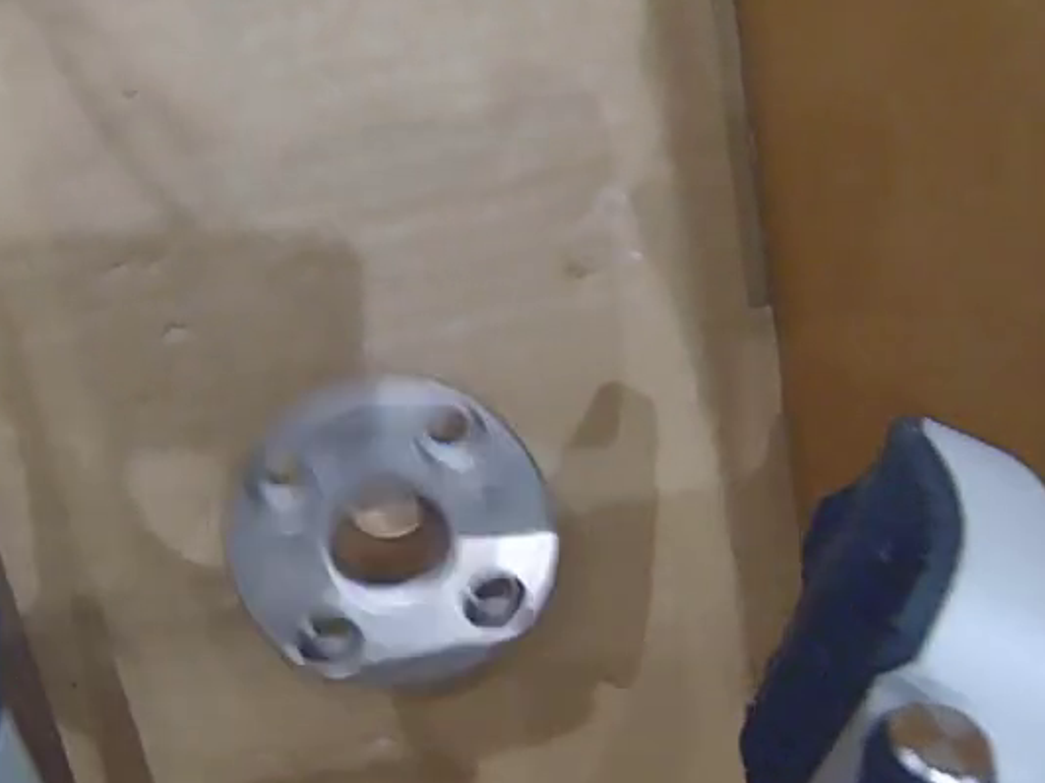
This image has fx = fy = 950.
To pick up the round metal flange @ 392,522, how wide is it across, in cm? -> About 6.2 cm across.
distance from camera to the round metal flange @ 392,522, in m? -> Its depth is about 0.183 m.
